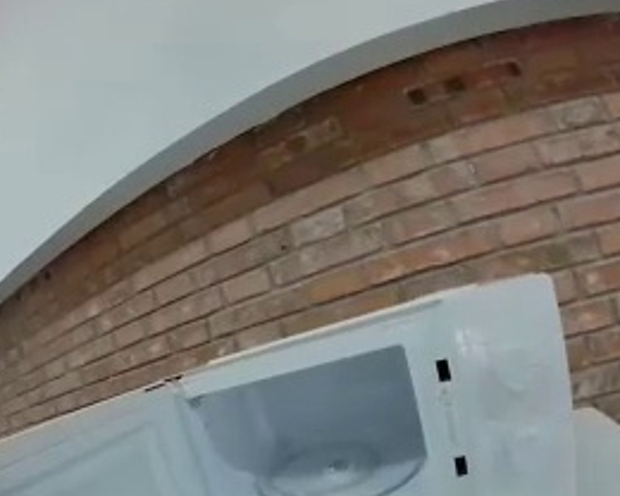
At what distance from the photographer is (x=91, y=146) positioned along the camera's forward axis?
2.565 ft

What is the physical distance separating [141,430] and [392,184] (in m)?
0.61

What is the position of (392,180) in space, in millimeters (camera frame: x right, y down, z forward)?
(154, -130, 726)

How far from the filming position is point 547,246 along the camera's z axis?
0.64 meters

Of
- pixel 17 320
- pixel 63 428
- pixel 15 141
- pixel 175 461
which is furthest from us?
pixel 17 320

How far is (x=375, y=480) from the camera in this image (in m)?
0.42

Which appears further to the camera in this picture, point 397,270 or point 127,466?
point 397,270

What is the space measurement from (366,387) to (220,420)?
261 mm

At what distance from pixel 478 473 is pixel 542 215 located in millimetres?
505

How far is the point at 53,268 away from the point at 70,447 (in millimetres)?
926

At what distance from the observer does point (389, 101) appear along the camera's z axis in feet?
2.45

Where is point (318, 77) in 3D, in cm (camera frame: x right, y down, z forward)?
(2.1, -31.1, 68.9)

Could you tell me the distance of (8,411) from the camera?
104.1 cm

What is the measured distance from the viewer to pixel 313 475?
1.560ft

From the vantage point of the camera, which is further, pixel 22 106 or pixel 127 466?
pixel 22 106

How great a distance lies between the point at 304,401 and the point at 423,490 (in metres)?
0.31

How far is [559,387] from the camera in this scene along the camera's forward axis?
0.28 m

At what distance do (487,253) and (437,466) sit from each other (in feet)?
1.40

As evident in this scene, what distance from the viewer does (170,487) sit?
0.34 metres

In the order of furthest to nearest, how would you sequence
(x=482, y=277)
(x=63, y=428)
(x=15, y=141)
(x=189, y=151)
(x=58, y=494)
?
(x=15, y=141), (x=189, y=151), (x=482, y=277), (x=63, y=428), (x=58, y=494)

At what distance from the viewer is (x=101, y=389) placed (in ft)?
2.91

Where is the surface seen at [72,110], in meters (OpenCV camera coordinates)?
(-0.554, -0.380, 0.816)

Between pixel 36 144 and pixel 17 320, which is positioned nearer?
pixel 36 144
